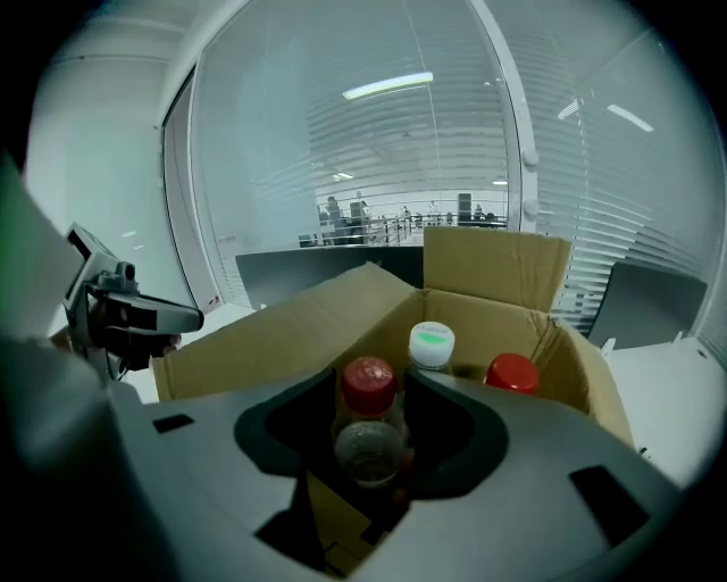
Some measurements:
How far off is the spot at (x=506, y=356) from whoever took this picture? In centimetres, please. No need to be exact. 9 centimetres
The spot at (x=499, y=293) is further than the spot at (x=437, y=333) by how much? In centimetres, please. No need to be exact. 6 centimetres
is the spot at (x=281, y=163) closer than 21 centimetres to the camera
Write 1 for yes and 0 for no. 0
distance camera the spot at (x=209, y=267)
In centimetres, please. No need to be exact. 75 centimetres
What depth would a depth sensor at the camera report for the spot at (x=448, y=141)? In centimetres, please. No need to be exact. 27 centimetres
